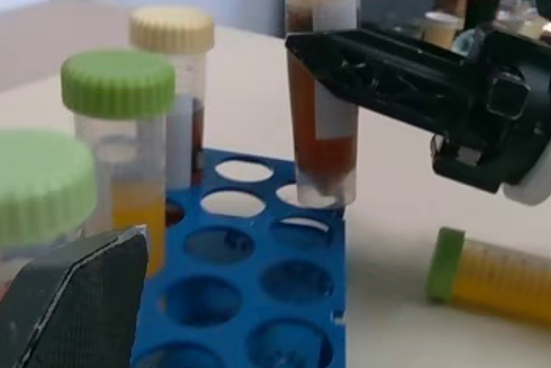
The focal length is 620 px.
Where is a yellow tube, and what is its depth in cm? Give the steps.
Position in the image: (478, 276)
Edges: (503, 315), (519, 250)
Size in pixels = √((519 − 503)² + (315 − 250)²) = 67 px
Actual size ≈ 3.2 cm
Depth = focal length × actual size / size in pixels = 620 × 3.2 / 67 = 29.6 cm
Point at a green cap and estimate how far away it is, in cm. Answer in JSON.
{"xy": [19, 187], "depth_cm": 13.1}
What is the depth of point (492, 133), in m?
0.23
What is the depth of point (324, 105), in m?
0.26
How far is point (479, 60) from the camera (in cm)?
23.5
